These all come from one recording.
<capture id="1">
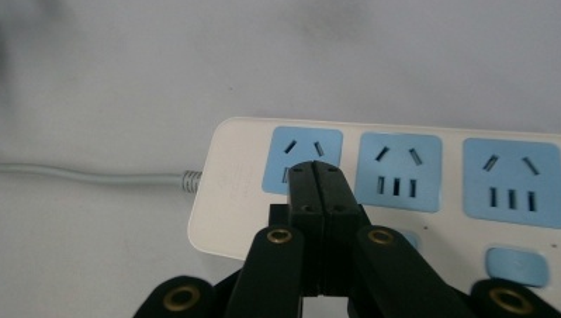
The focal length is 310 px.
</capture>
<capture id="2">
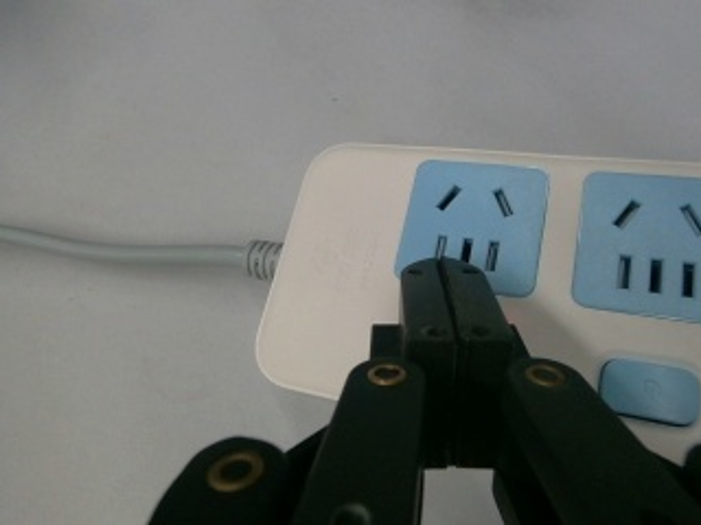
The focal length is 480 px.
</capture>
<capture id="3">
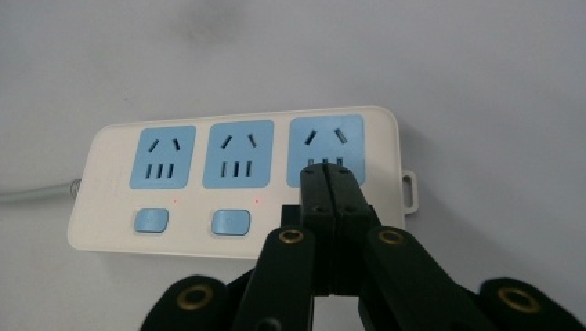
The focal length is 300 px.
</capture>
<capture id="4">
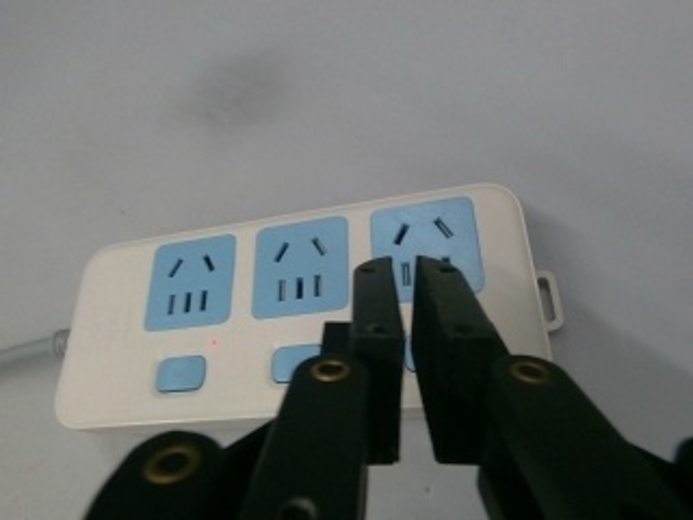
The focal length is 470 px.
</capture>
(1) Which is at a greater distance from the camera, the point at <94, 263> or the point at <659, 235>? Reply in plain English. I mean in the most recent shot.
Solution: From the camera's viewpoint, the farther of the point at <94, 263> and the point at <659, 235> is the point at <94, 263>.
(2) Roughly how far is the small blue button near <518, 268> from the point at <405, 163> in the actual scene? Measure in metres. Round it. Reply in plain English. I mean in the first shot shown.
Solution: The direct distance between the small blue button near <518, 268> and the point at <405, 163> works out to 0.05m.
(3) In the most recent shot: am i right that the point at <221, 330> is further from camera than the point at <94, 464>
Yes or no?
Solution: no
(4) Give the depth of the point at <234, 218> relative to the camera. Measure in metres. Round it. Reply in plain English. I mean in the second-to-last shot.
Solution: By my estimate, the point at <234, 218> is 0.14m from the camera.
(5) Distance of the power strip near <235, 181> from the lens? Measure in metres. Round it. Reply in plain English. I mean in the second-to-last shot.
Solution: In camera coordinates, the power strip near <235, 181> has a depth of 0.14m.
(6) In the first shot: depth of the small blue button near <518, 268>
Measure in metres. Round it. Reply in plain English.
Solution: The camera's distance to the small blue button near <518, 268> comes out to 0.11m.
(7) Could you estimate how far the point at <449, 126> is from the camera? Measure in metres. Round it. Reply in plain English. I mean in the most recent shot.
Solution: In camera coordinates, the point at <449, 126> has a depth of 0.20m.
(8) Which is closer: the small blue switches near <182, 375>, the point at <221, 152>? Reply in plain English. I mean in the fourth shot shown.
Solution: Out of the small blue switches near <182, 375> and the point at <221, 152>, closest to the camera is the small blue switches near <182, 375>.
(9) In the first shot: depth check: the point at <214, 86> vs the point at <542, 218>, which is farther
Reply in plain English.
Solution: Between the point at <214, 86> and the point at <542, 218>, the more distant from the lens is the point at <214, 86>.
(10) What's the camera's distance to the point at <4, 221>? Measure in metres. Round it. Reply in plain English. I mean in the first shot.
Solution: Along the camera's viewing axis, the point at <4, 221> is 0.21m out.
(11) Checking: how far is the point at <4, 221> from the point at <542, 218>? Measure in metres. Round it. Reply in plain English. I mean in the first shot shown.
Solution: The distance from the point at <4, 221> to the point at <542, 218> is 0.31m.
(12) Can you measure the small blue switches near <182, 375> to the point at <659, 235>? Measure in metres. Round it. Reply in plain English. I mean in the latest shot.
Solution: Going straight from the small blue switches near <182, 375> to the point at <659, 235> covers 0.17m.
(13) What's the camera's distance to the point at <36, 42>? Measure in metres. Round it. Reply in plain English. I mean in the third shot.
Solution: Looking through the camera, the point at <36, 42> is about 0.26m away.
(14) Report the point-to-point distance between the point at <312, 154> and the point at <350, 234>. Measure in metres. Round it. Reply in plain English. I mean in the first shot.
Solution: distance from the point at <312, 154> to the point at <350, 234> is roughly 0.07m
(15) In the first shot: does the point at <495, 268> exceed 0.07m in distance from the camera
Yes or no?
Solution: yes
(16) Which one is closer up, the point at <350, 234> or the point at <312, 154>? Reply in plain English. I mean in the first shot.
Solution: Comparing the point at <350, 234> and the point at <312, 154>, the smaller distance from the camera belongs to the point at <350, 234>.
